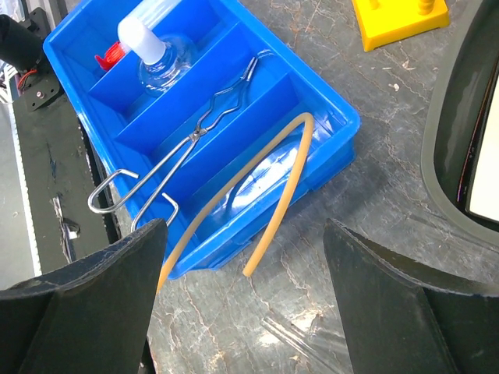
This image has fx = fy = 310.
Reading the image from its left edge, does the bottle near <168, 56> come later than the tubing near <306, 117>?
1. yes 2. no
2. no
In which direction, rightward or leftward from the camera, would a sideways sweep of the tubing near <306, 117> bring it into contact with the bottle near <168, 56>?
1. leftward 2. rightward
1. leftward
